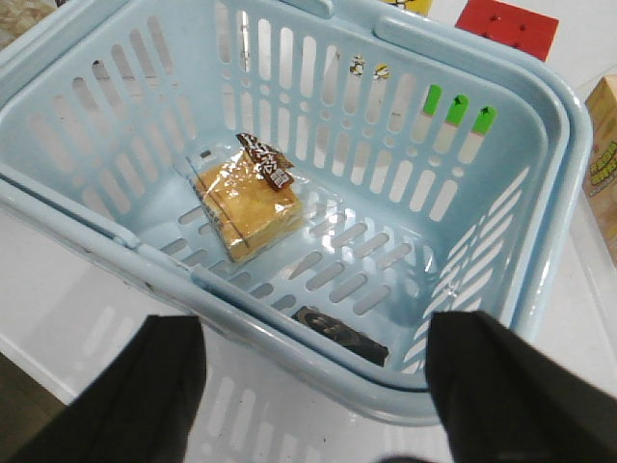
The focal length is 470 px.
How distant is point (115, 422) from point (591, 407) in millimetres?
75

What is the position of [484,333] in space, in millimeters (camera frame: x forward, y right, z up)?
(103, 39, -24)

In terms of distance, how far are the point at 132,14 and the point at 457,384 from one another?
327 millimetres

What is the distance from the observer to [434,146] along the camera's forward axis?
35.3 centimetres

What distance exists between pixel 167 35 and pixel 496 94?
0.794ft

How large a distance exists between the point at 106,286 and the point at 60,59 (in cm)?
19.0

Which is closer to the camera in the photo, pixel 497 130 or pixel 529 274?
pixel 529 274

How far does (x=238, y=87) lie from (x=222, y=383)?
9.63 inches

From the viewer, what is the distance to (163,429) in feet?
0.259

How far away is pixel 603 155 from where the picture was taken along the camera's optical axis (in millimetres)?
432

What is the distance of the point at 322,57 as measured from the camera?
0.343m

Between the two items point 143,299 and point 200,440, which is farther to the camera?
point 143,299

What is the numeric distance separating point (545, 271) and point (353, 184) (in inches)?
9.18

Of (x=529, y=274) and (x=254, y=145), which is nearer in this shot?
(x=529, y=274)

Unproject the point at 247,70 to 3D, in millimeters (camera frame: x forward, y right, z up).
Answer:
(393, -48, 123)

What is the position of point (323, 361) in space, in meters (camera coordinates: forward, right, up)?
(0.189, 0.007, -0.056)

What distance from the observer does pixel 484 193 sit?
1.133 feet

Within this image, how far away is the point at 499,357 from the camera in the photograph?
0.309 feet

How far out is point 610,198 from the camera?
0.424 m

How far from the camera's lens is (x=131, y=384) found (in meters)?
0.086

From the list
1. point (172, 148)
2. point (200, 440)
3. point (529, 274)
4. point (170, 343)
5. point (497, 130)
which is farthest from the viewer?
point (172, 148)

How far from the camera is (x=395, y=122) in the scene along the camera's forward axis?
0.362 m

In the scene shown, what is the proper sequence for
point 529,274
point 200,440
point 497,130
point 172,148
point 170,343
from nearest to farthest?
1. point 170,343
2. point 529,274
3. point 497,130
4. point 200,440
5. point 172,148
